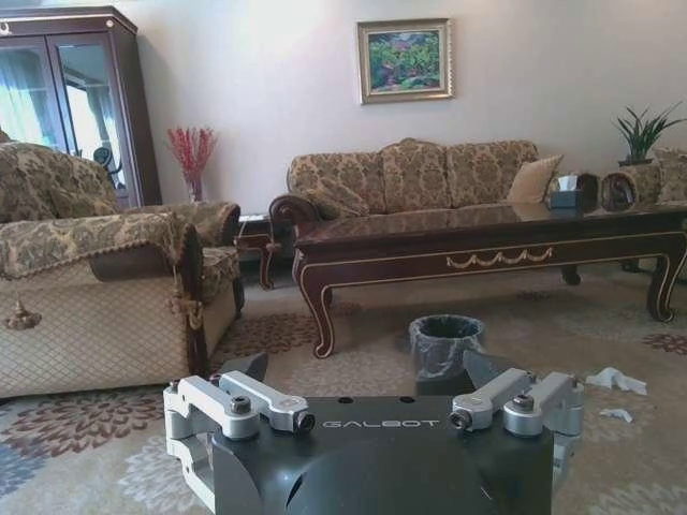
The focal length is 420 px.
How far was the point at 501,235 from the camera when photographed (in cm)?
171.8

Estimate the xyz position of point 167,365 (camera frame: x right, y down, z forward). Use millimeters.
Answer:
(-634, 367, 1508)

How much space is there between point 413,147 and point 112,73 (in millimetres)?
2316

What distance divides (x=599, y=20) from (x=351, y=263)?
11.367ft

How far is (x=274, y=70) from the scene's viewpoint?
11.369 feet

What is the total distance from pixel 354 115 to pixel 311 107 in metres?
0.367

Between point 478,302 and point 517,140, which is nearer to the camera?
point 478,302

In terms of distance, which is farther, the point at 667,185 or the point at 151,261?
the point at 667,185

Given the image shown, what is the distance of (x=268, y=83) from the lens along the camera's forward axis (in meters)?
3.483

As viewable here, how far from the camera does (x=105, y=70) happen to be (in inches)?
119.64

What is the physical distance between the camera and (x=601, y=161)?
12.195 feet

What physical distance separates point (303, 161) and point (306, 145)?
32.0cm

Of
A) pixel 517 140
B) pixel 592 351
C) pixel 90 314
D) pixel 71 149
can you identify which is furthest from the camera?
pixel 517 140

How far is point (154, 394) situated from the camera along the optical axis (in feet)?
5.106

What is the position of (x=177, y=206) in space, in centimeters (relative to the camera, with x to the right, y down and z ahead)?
(-85.2, -28.9, 214.6)

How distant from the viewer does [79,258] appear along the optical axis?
1291 mm

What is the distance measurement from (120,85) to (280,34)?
1297 millimetres

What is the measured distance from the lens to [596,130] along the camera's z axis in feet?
12.050

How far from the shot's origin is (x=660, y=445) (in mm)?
1067

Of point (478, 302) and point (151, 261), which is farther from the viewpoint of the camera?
point (478, 302)

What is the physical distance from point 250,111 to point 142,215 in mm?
2434

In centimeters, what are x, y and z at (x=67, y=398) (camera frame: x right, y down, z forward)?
(-103.9, 50.7, 156.5)

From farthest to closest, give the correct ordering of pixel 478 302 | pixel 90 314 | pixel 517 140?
1. pixel 517 140
2. pixel 478 302
3. pixel 90 314
